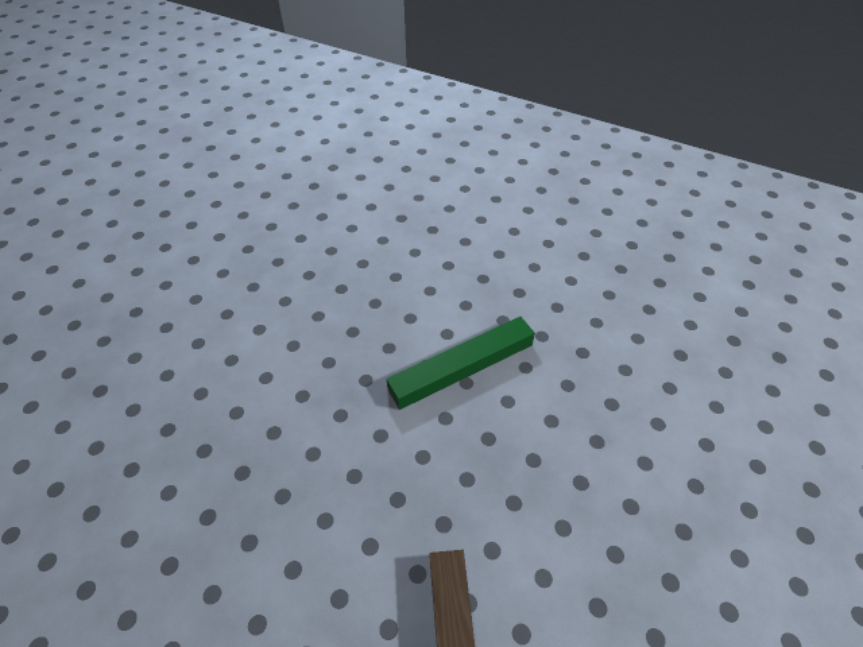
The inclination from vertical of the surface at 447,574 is 90°.
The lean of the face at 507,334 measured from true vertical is 90°.
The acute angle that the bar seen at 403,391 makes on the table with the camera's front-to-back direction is 61°.
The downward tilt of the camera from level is 52°.
